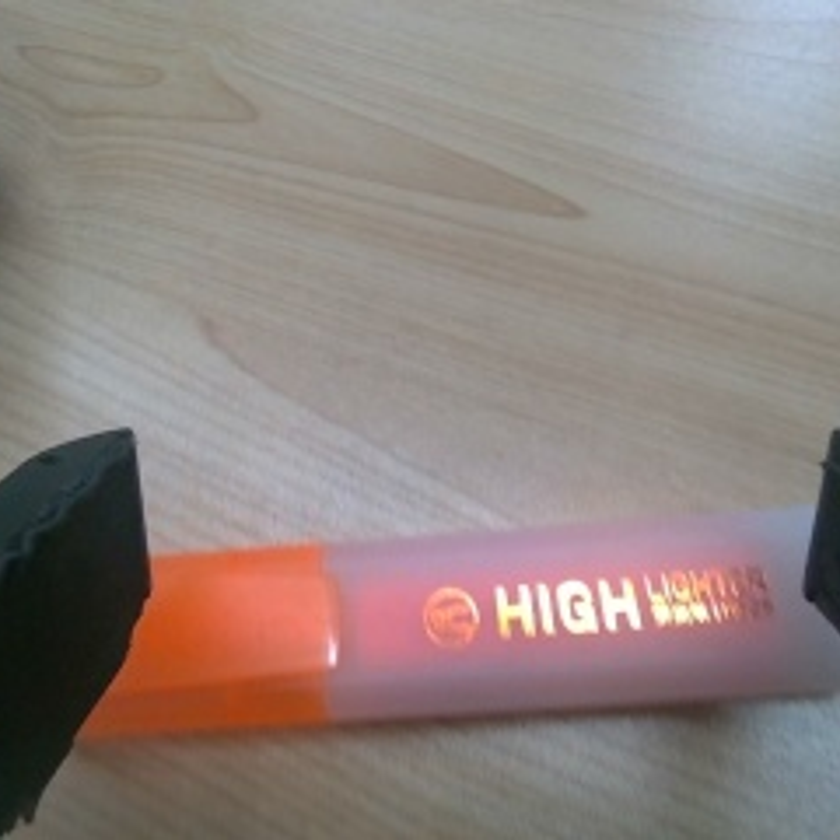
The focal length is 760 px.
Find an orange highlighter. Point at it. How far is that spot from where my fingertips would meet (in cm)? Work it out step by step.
Where the fingertips would meet: at (468, 463), depth ≈ 11.2 cm
Orange highlighter: at (638, 614), depth ≈ 10.1 cm
Forward = object depth - fingertip depth = 10.1 - 11.2 = -1.1 cm
Right of the fingertips ≈ 2.2 cm
Down from the fingertips ≈ 1.9 cm
Straight-line distance = sqrt(forward^2 + right^2 + down^2) = sqrt((-1.1)^2 + 2.2^2 + 1.9^2) = 3.1 cm
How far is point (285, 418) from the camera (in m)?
0.131
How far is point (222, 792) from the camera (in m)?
0.106
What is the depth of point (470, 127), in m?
0.159
